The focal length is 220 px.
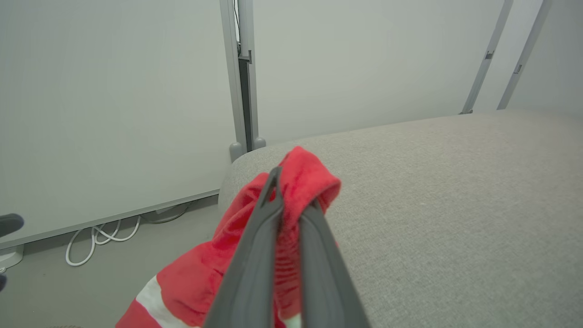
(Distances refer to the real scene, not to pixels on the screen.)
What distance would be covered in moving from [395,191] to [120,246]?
0.76m

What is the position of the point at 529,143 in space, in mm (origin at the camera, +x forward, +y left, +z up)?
(415, -473, 38)

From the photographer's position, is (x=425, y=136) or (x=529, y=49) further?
(x=529, y=49)

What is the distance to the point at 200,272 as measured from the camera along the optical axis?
14.3 centimetres

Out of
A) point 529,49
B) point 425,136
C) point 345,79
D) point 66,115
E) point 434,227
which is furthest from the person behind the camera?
point 529,49

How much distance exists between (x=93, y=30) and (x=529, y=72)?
1.50 meters

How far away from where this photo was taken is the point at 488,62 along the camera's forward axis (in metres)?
0.99

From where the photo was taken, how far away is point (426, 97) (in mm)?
954

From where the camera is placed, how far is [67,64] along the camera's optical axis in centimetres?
44.1

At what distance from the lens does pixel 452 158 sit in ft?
1.18

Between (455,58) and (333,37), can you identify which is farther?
(455,58)

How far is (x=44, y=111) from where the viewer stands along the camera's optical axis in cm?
46.0

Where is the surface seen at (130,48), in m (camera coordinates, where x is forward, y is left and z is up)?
(0.475, 0.349, 0.249)

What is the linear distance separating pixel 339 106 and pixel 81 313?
91.2 cm

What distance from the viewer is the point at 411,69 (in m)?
0.83

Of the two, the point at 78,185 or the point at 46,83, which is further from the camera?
the point at 78,185

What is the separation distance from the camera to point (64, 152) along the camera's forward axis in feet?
1.69

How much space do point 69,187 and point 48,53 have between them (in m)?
0.33

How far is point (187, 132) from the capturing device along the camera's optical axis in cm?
61.8

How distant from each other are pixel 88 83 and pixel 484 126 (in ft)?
2.91

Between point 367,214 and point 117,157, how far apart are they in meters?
0.63

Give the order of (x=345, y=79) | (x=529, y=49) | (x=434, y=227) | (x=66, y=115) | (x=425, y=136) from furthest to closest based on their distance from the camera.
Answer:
(x=529, y=49) → (x=345, y=79) → (x=66, y=115) → (x=425, y=136) → (x=434, y=227)

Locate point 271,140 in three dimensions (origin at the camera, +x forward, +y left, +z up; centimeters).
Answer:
(74.8, 6.2, 7.6)
